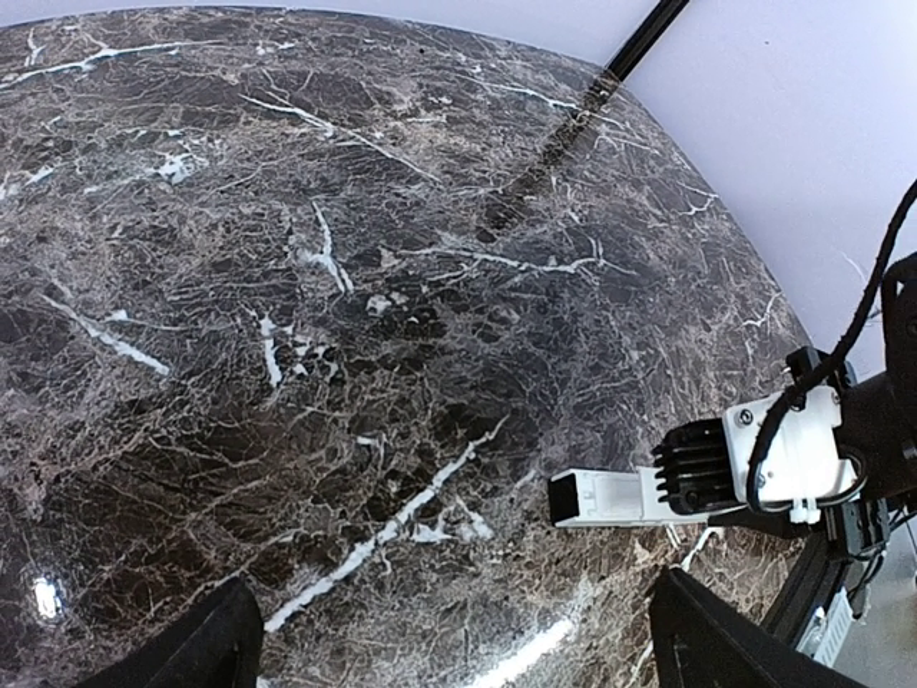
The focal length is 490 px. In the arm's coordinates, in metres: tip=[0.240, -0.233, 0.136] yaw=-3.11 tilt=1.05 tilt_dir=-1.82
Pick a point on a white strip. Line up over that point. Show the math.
White strip: pixel (361, 552)
Spot straight below the gripper: (329, 612)
Error right in the picture ~ 0.014 m
Error up in the picture ~ 0.030 m
Picture right, in the arm's axes = (cos(yaw), sin(yaw)) = (cos(-3.11), sin(-3.11)) = (-1.000, -0.032)
Picture up, in the arm's axes = (-sin(yaw), cos(yaw)) = (0.032, -1.000)
Move = error right * picture right + error up * picture up = 0.014 * (-1.000, -0.032) + 0.030 * (0.032, -1.000) = (-0.013, -0.030) m
New position = tip + move = (0.240, -0.233) + (-0.013, -0.030) = (0.227, -0.263) m
Length of the move = sqrt((-0.013)**2 + (-0.030)**2) = 0.033 m
Lined up already (within 0.02 m)? 0.033 >= 0.02, so no
